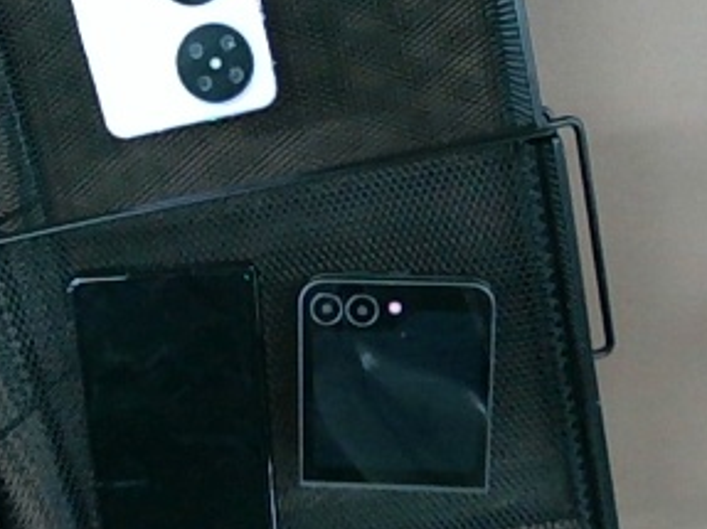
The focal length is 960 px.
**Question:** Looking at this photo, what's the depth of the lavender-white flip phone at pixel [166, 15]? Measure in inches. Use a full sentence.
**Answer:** Seen from the camera, the lavender-white flip phone at pixel [166, 15] lies at a depth of 17.8 inches.

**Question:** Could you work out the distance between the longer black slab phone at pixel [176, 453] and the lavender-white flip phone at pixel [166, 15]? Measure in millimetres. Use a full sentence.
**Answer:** Measured in 3D, the distance from the longer black slab phone at pixel [176, 453] to the lavender-white flip phone at pixel [166, 15] is 208 millimetres.

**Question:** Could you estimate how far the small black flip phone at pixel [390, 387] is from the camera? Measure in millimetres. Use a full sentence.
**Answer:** Seen from the camera, the small black flip phone at pixel [390, 387] lies at a depth of 354 millimetres.

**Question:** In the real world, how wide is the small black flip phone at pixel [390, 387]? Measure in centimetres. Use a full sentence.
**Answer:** The real-world width of the small black flip phone at pixel [390, 387] is close to 7.0 centimetres.

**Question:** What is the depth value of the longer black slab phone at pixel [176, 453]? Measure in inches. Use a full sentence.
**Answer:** In camera coordinates, the longer black slab phone at pixel [176, 453] has a depth of 14.7 inches.

